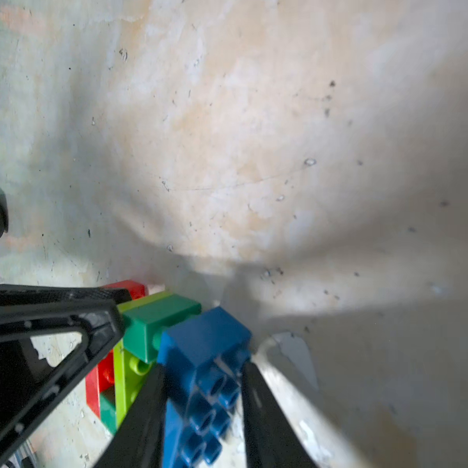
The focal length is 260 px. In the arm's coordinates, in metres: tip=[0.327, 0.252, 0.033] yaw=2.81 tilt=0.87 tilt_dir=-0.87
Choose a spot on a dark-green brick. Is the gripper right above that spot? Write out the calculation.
Dark-green brick: pixel (159, 320)
Spot straight below the gripper: (199, 377)
Offset right in the picture ≈ -0.024 m
Offset up in the picture ≈ 0.013 m
Picture right, in the arm's axes = (cos(yaw), sin(yaw)) = (cos(2.81), sin(2.81)) = (-0.946, 0.326)
Picture up, in the arm's axes = (-sin(yaw), cos(yaw)) = (-0.326, -0.946)
Move = offset right × picture right + offset up × picture up = -0.024 × (-0.946, 0.326) + 0.013 × (-0.326, -0.946) = (0.018, -0.020) m
Target = tip + move = (0.327, 0.252) + (0.018, -0.020) = (0.345, 0.232) m
Length of the move = √(0.018² + (-0.020)²) = 0.027 m
Lined up (within 0.02 m)? 0.027 ≥ 0.02, so no
